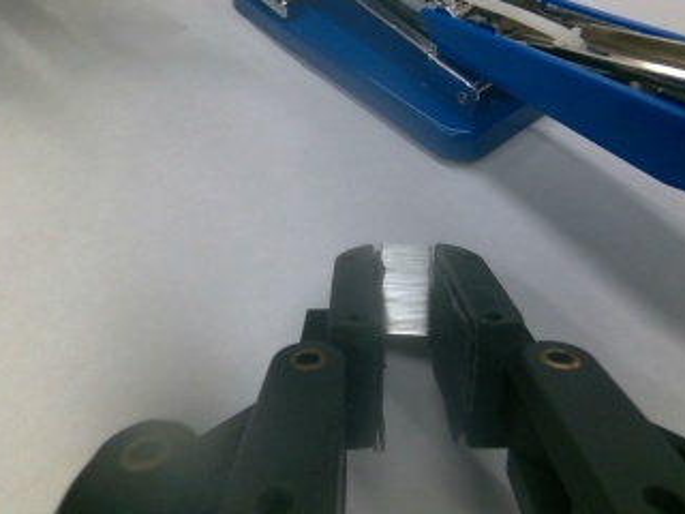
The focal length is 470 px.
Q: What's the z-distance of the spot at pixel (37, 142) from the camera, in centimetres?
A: around 15.9 cm
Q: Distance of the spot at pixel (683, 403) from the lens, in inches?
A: around 3.7 in
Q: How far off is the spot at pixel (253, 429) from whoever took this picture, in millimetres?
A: around 56 mm
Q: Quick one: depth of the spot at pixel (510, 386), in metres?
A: around 0.069 m
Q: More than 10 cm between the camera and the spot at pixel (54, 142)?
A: yes
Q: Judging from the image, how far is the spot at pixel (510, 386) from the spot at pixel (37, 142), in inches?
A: around 6.6 in
